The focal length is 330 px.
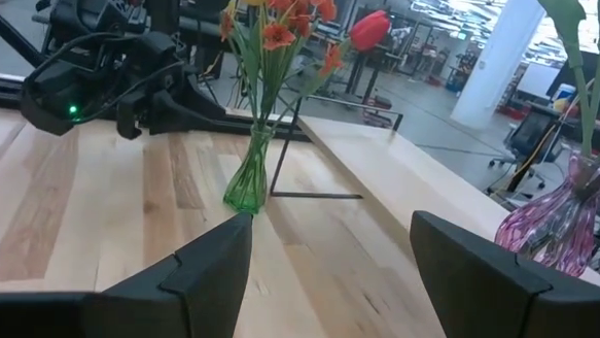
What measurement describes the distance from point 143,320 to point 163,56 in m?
0.45

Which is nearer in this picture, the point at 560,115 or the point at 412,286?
the point at 412,286

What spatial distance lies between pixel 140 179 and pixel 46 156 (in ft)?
0.45

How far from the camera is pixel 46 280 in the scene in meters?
0.32

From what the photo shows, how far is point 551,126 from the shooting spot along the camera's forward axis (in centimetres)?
282.6

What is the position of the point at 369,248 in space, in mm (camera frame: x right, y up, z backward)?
(109, -124, -519)

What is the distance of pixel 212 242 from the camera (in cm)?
8.0

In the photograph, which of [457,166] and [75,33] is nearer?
[75,33]

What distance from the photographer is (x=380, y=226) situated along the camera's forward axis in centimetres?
58.9

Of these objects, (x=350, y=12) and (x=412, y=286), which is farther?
(x=350, y=12)

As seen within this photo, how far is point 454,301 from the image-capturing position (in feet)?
0.27

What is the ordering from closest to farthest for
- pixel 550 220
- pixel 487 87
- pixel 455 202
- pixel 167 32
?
pixel 550 220 → pixel 455 202 → pixel 167 32 → pixel 487 87

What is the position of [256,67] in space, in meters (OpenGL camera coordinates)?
(-0.056, 0.131, -0.429)

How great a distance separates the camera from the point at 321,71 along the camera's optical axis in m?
0.40

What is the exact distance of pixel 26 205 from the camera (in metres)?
0.39

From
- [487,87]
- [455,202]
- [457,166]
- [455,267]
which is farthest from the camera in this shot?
[487,87]

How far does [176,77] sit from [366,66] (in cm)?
497.4

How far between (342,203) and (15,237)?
0.47 meters

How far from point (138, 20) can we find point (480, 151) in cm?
471.8

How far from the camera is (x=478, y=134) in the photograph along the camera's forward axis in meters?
4.74

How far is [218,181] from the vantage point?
0.56 metres

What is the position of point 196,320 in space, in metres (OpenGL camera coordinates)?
(-0.020, -0.029, -0.064)

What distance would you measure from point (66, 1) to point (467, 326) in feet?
1.71
